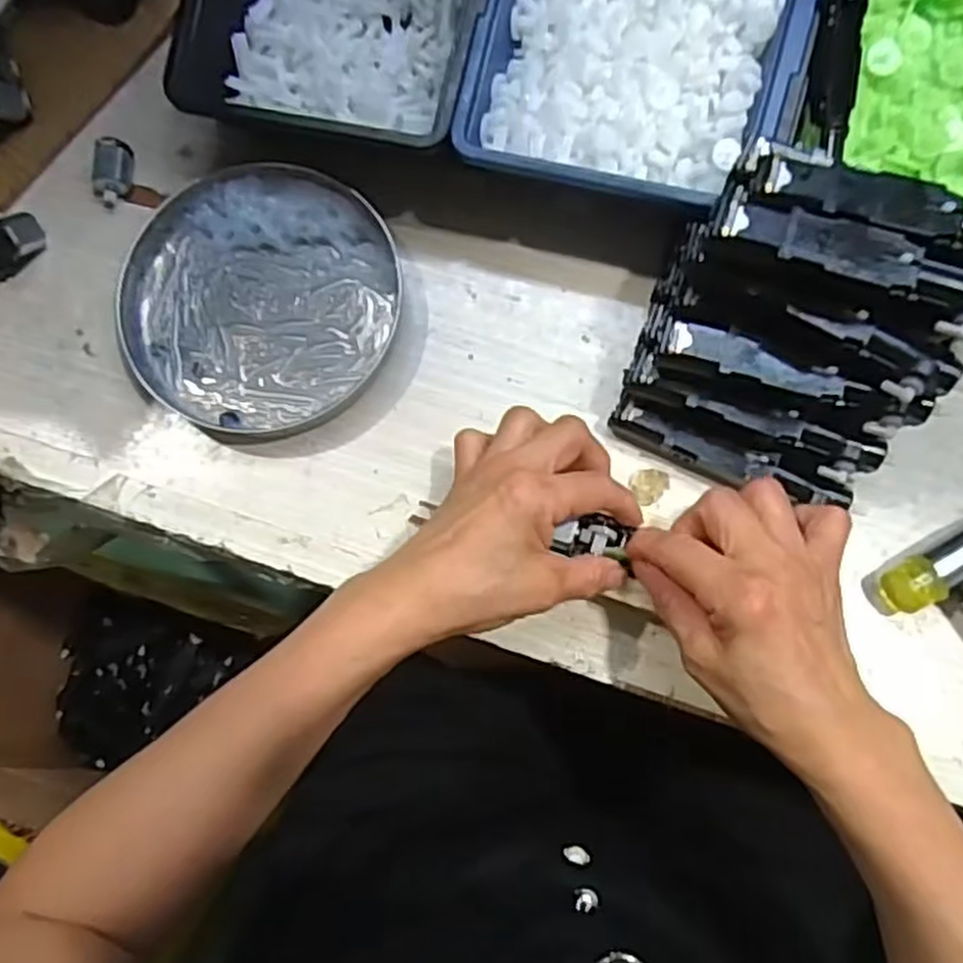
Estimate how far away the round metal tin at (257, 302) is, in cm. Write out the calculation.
Endpoints: (114, 302), (402, 302)
Physical size ≈ 15.1 cm
Size in pixels = 402 − 114 = 288 px
Focal length ≈ 760 px
Depth = focal length × physical size / size in pixels = 760 × 15.1 / 288 = 39.8 cm
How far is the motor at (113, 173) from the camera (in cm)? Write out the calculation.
Endpoints: (116, 138), (110, 209)
Physical size ≈ 3.9 cm
Size in pixels = √((116 − 110)² + (209 − 138)²) = 71 px
Depth = focal length × physical size / size in pixels = 760 × 3.9 / 71 = 41.7 cm
